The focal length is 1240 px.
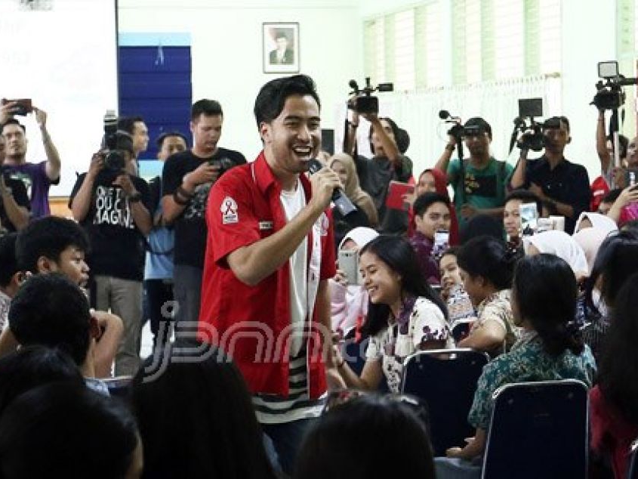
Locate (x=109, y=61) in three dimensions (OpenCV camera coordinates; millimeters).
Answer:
(-2056, -1742, 12096)

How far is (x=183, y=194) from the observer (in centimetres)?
582

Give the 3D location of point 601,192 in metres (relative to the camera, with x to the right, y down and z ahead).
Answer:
(1.76, -0.30, 7.81)

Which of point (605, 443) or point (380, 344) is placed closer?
point (605, 443)

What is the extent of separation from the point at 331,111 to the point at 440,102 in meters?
2.20

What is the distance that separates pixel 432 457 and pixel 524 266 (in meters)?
2.00

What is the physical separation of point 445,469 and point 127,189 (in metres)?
3.09

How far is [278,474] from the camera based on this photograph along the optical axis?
2063 millimetres

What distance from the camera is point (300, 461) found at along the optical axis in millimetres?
1598

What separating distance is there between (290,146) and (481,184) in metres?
4.70

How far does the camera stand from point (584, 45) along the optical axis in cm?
917

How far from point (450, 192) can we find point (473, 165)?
2862mm

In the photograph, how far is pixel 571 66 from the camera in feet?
30.7

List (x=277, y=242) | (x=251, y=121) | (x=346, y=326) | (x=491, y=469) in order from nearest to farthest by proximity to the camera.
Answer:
(x=277, y=242), (x=491, y=469), (x=346, y=326), (x=251, y=121)

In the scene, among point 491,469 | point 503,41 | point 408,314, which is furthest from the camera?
point 503,41

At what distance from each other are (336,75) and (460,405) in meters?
9.82

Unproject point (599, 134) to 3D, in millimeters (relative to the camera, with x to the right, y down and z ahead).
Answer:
(1776, -661, 7896)

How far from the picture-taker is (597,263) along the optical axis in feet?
13.4

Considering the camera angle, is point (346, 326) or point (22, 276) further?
point (346, 326)

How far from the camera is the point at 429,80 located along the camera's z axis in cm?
1185

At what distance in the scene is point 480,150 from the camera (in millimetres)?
7577

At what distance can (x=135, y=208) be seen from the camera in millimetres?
6305
